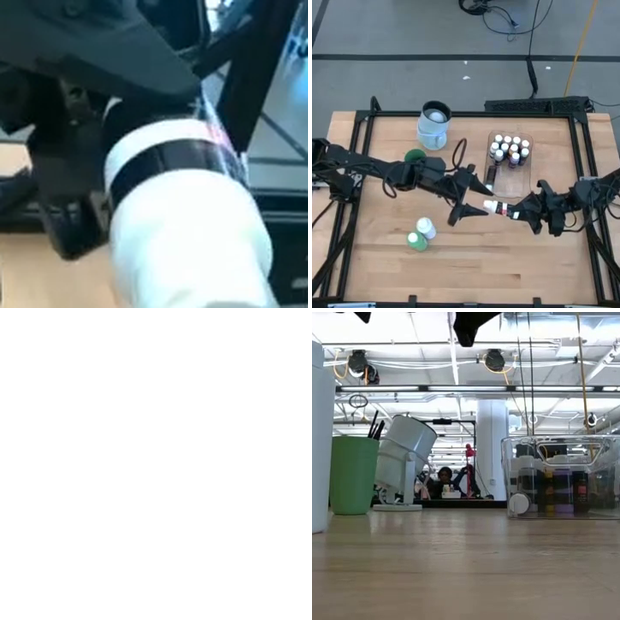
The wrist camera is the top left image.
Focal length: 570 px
Q1. Distance from camera to the held bottle at 186,251: does it exceed 24 cm? Reply YES or NO.
A1. NO.

Q2. Which of the point at 56,49 and the point at 242,42 is at the front, depth-wise?
A2. The point at 56,49.

Q3. What's the z-distance of the point at 32,216 from the camera, in cm? No need to be exact.
A3. 56 cm.

